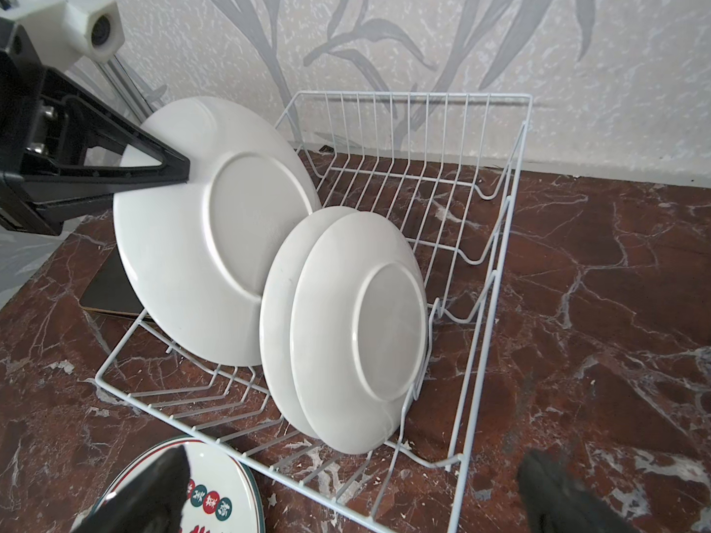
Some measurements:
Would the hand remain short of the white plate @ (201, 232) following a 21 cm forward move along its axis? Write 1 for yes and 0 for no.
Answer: 0
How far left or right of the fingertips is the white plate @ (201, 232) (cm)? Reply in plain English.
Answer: Roughly 9.4 cm to the left.
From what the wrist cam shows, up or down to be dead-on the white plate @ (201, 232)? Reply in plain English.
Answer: Up, as the camera sees it.
